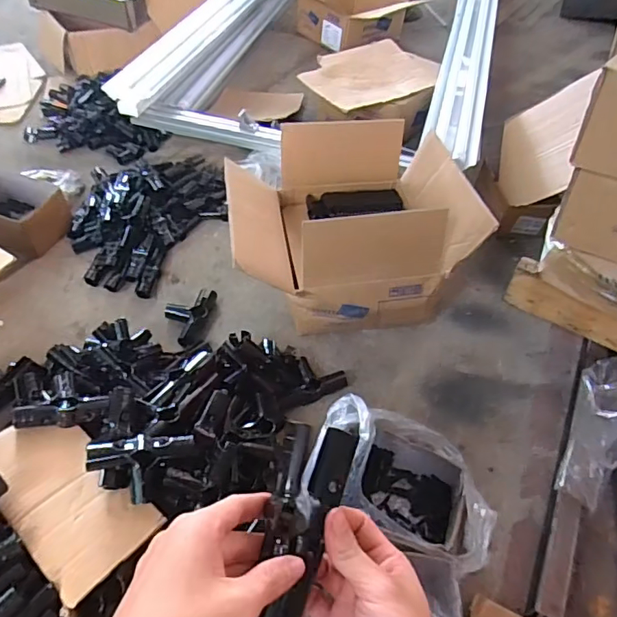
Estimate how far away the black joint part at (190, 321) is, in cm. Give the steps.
Edge pixels: (165, 317), (217, 295)
Actual size: about 11.3 cm
Size in pixels = sqrt((217 - 165)^2 + (317 - 295)^2) = 56 px
Focal length: about 510 px
Depth = focal length * actual size / size in pixels = 510 * 11.3 / 56 = 102.9 cm
